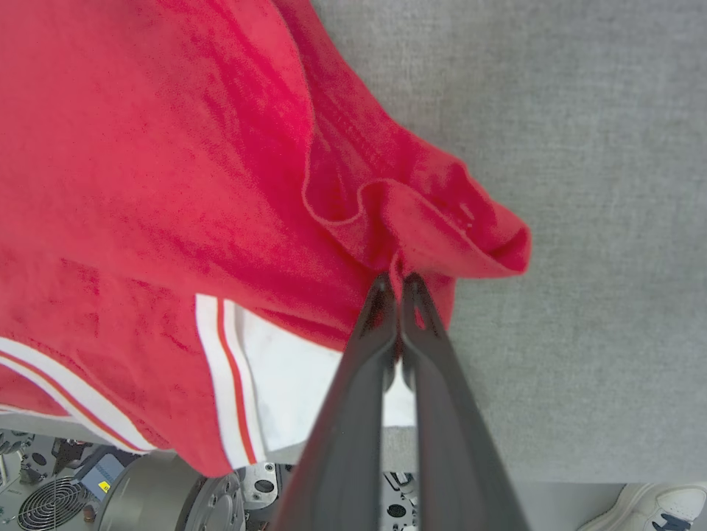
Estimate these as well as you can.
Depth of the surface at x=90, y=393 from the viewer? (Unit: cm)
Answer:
18.3 cm
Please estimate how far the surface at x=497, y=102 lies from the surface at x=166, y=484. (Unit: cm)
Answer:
48.2 cm
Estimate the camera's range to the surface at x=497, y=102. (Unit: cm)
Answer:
11.2 cm
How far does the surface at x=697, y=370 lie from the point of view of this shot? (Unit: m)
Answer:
0.134 m
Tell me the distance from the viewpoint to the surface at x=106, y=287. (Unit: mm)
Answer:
164 mm
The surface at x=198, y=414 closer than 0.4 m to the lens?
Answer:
yes
